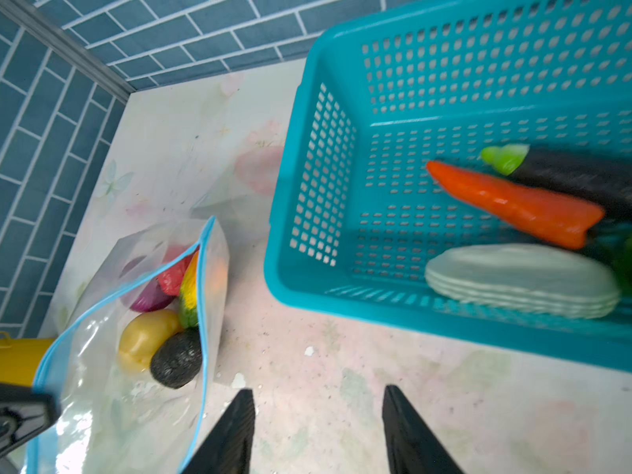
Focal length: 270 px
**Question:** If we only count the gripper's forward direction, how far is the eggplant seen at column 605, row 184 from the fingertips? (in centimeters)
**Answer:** roughly 14.6 cm

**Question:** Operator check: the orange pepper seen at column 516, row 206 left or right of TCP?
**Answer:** right

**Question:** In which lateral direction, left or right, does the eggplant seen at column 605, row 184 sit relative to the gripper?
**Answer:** right

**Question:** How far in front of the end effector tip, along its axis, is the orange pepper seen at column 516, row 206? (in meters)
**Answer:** roughly 0.157 m

